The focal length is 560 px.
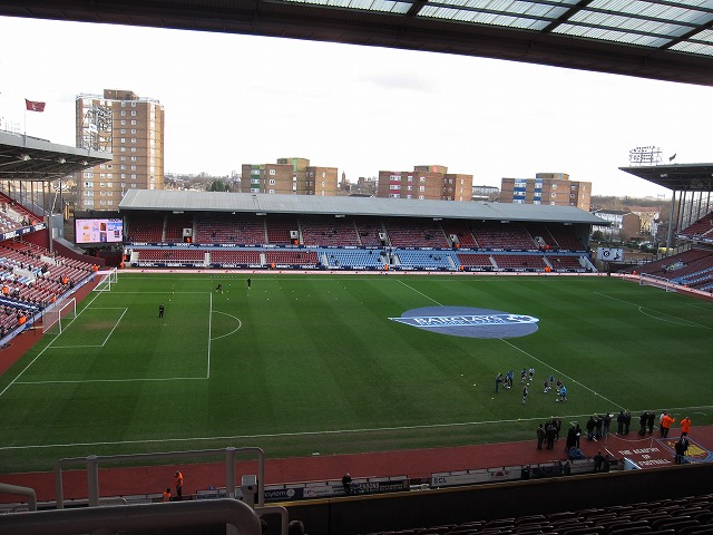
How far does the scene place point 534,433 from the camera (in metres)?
20.8

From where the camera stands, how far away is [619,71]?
11898 millimetres

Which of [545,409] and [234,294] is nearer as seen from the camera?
[545,409]

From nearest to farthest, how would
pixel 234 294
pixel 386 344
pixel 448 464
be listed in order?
pixel 448 464 → pixel 386 344 → pixel 234 294

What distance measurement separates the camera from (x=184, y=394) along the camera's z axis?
896 inches

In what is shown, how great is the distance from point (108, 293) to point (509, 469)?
34.8 meters

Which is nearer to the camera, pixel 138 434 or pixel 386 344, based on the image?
pixel 138 434

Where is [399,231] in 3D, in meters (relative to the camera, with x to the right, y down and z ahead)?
(5.08, -4.29, 66.00)

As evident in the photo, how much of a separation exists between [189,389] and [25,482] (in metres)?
7.86

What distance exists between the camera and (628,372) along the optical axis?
27625mm

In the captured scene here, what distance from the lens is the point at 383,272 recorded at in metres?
57.9

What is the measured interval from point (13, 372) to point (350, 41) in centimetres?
2218

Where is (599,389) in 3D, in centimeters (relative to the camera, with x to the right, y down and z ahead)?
(1100, 551, 2516)

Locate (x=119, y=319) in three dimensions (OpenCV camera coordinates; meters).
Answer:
(-14.53, 3.18, 34.19)

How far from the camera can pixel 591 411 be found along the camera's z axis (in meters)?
22.8

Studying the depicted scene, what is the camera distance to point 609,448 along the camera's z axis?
19.6 m

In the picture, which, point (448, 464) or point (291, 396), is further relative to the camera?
point (291, 396)

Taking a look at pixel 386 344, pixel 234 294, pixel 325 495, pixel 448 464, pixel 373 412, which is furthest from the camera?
pixel 234 294

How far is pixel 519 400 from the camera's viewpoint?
23.7m

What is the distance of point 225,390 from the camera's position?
23.3 metres

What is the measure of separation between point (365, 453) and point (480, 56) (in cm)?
1303

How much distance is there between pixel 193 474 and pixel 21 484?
15.3ft

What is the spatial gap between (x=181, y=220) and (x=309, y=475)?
159 feet
